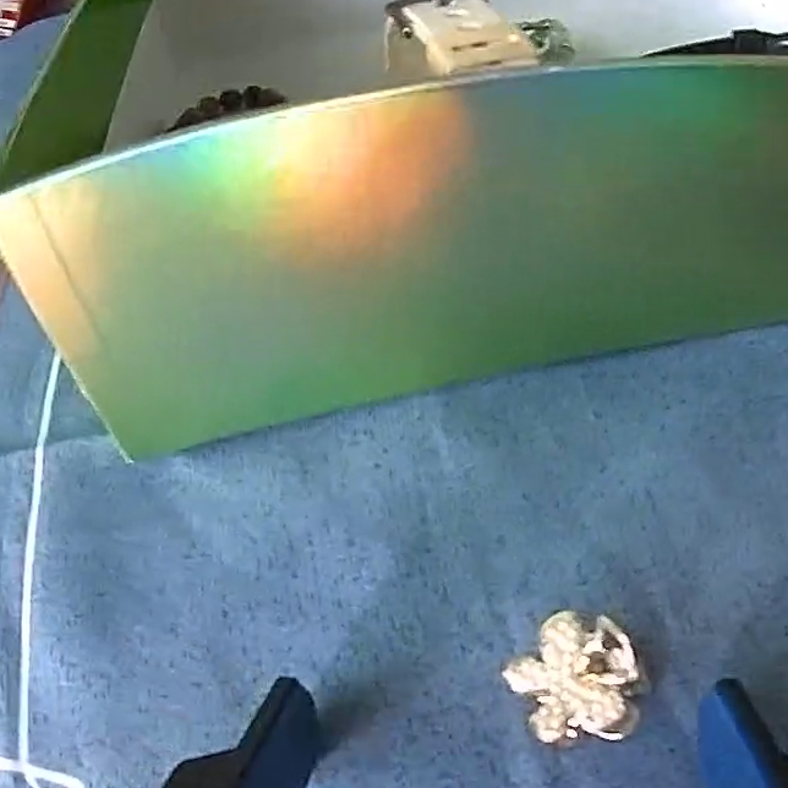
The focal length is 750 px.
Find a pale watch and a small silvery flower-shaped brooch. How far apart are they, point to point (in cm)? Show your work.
Pale watch: at (454, 34), depth ≈ 14.2 cm
Small silvery flower-shaped brooch: at (579, 695), depth ≈ 12.4 cm
Gap in the image plane ≈ 13.6 cm
Depth gap = 14.2 - 12.4 = 1.8 cm
Distance = √(gap in the image plane² + depth gap²) = √(13.6² + 1.8²) = 13.7 cm
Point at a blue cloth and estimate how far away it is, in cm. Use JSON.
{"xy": [381, 518], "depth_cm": 14.5}
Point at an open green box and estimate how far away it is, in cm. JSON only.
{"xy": [564, 249], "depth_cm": 13.4}
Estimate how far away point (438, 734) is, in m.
0.12
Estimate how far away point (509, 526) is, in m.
0.14
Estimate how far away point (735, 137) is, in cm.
11.9
